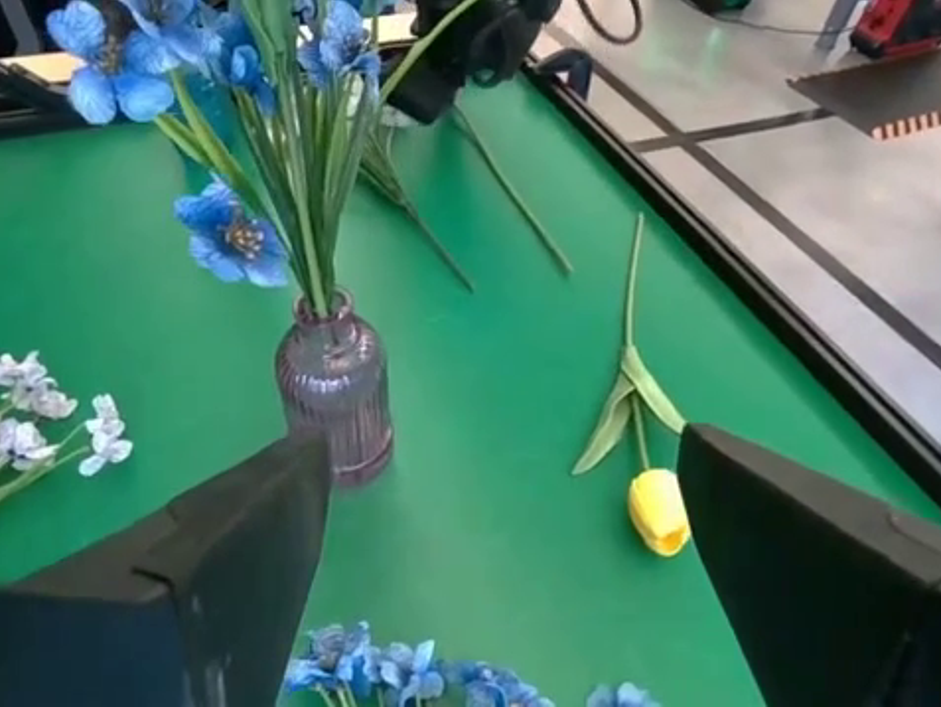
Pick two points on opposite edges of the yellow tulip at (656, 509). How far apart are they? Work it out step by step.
True size ≈ 4.8 cm
Endpoints: (646, 470), (669, 556)
Size in pixels = sqrt((669 - 646)^2 + (556 - 470)^2) = 89 px
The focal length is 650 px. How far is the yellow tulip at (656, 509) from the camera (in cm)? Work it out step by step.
Distance = focal length * true size / size in pixels = 650 * 4.8 / 89 = 35.1 cm
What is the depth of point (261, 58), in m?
0.238
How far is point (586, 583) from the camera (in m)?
0.360
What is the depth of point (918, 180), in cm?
219.7
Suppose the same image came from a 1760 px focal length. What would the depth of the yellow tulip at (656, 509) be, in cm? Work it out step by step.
Distance = focal length * true size / size in pixels = 1760 * 4.8 / 89 = 94.9 cm
